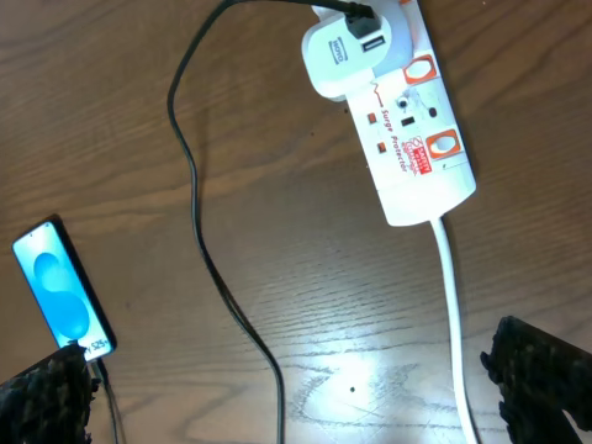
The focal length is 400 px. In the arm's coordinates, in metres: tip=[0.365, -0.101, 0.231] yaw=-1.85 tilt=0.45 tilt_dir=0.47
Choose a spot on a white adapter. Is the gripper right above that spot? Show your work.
White adapter: pixel (375, 69)
Spot straight below the gripper: (371, 234)
Gap right in the picture ≈ 0.005 m
Gap up in the picture ≈ 0.114 m
Picture right, in the arm's axes = (cos(yaw), sin(yaw)) = (cos(-1.85), sin(-1.85)) = (-0.276, -0.961)
Picture up, in the arm's axes = (-sin(yaw), cos(yaw)) = (0.961, -0.276)
Move = gap right × picture right + gap up × picture up = 0.005 × (-0.276, -0.961) + 0.114 × (0.961, -0.276) = (0.108, -0.036) m
Goal = tip + move = (0.365, -0.101) + (0.108, -0.036) = (0.473, -0.137) m
Distance to move = √(0.108² + (-0.036)²) = 0.114 m
Lined up (within 0.02 m)? 0.114 ≥ 0.02, so no
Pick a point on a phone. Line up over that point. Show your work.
Phone: pixel (45, 252)
Spot straight below the gripper: (371, 234)
Gap right in the picture ≈ -0.347 m
Gap up in the picture ≈ -0.036 m
Picture right, in the arm's axes = (cos(yaw), sin(yaw)) = (cos(-1.85), sin(-1.85)) = (-0.276, -0.961)
Picture up, in the arm's axes = (-sin(yaw), cos(yaw)) = (0.961, -0.276)
Move = gap right × picture right + gap up × picture up = -0.347 × (-0.276, -0.961) + (-0.036) × (0.961, -0.276) = (0.061, 0.343) m
Goal = tip + move = (0.365, -0.101) + (0.061, 0.343) = (0.426, 0.242) m
Distance to move = √(0.061² + 0.343²) = 0.348 m
Already lined up (within 0.02 m)? 0.348 ≥ 0.02, so no
